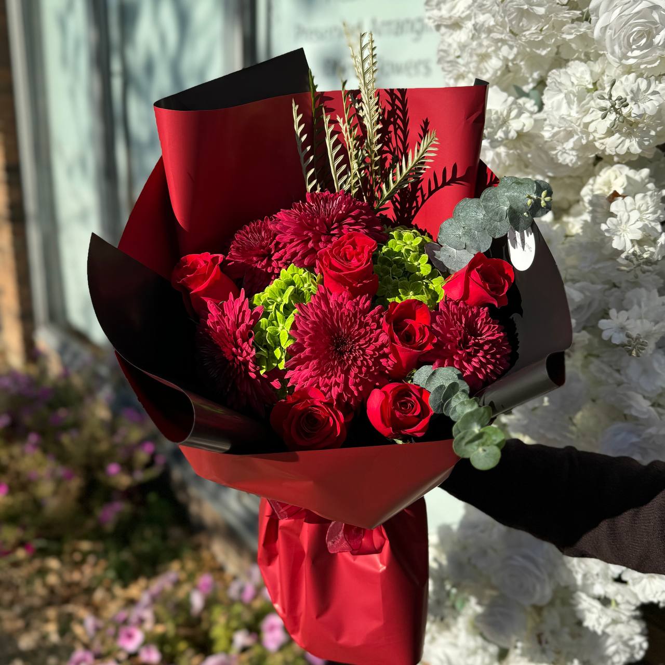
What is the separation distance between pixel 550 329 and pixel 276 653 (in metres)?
1.79

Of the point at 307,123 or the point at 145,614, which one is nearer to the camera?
the point at 307,123

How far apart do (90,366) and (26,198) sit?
1.22 m

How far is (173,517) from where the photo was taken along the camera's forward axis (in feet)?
9.80

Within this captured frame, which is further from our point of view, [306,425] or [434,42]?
[434,42]

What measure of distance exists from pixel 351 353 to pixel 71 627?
2.34 m

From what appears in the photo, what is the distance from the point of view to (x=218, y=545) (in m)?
2.81

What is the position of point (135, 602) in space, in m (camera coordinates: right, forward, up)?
(-0.83, 2.55, -1.14)

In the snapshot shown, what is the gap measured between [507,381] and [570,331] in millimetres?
89

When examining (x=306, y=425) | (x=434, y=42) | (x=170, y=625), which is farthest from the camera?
(x=170, y=625)

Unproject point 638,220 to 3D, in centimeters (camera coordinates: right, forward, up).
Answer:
(43, 85, 16)

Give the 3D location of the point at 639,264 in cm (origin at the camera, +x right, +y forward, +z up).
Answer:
(45, 88, 10)

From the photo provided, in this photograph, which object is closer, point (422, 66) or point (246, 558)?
point (422, 66)

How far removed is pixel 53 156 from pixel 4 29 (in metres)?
0.75

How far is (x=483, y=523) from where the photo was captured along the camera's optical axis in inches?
50.3

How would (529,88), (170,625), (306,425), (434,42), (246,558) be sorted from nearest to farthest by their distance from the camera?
(306,425), (529,88), (434,42), (170,625), (246,558)

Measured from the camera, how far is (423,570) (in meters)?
0.89

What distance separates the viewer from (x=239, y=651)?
2.09 m

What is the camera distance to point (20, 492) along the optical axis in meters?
2.85

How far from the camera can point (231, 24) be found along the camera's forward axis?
208 centimetres

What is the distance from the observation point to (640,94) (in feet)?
2.69

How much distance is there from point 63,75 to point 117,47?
27.1 inches

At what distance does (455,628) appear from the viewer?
126 cm
